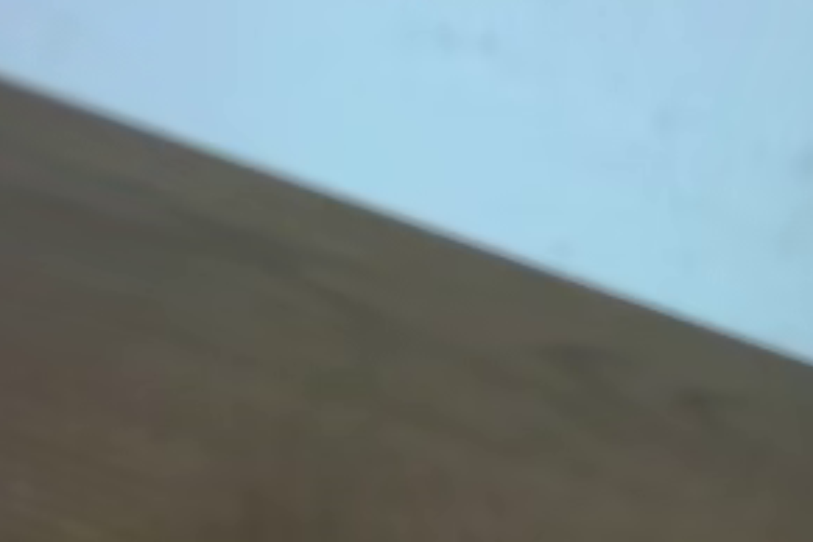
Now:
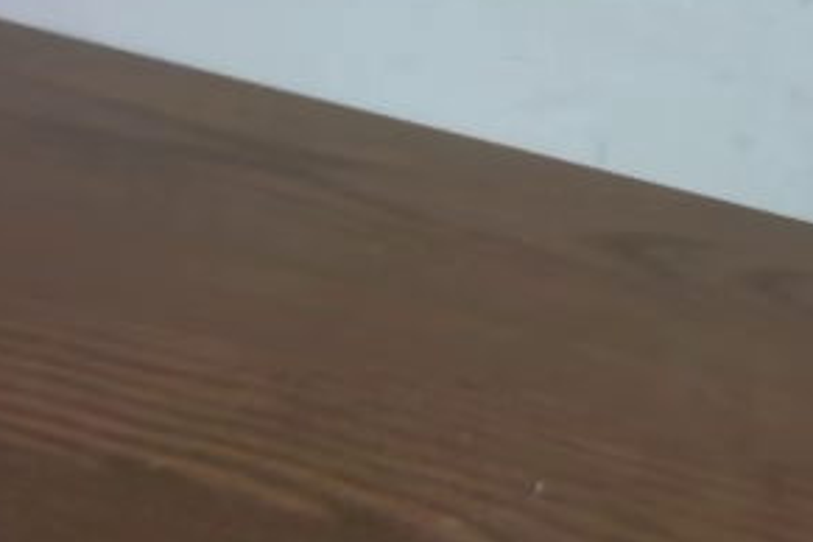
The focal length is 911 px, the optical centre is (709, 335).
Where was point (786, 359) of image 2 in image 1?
[702, 487]
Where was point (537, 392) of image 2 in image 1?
[473, 514]
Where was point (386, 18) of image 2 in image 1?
[373, 121]
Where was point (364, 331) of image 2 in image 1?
[323, 442]
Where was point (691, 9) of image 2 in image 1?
[653, 147]
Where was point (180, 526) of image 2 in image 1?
out of view
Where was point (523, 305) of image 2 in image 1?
[470, 421]
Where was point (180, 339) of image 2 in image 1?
[156, 445]
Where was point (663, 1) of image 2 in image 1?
[629, 137]
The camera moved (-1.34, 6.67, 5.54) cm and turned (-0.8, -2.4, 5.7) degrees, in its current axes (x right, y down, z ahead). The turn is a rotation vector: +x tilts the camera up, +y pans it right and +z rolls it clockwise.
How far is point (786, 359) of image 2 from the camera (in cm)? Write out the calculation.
Same point in image 1: (702, 487)
Lens distortion: small
Corrected for the turn = (702, 487) rotated by (0.8, 2.4, -5.7) degrees = (755, 472)
Parallax in y = 472 - 359 = 113 px
Pixels from centre = 472 - 335 = 137 px
Depth = (focal length * move down - pixels from centre * move ahead) / parallax = (911 * 6.67 - 137 * 5.54) / 113 = (6076.37 - 758.98) / 113 = 5317.39 / 113 = 47.1 cm
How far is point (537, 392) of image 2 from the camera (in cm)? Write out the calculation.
Same point in image 1: (473, 514)
Lens distortion: small
Corrected for the turn = (473, 514) rotated by (0.8, 2.4, -5.7) degrees = (532, 520)
Parallax in y = 520 - 392 = 128 px
Pixels from centre = 520 - 335 = 185 px
Depth = (focal length * move down - pixels from centre * move ahead) / parallax = (911 * 6.67 - 185 * 5.54) / 128 = (6076.37 - 1024.9) / 128 = 5051.47 / 128 = 39.5 cm
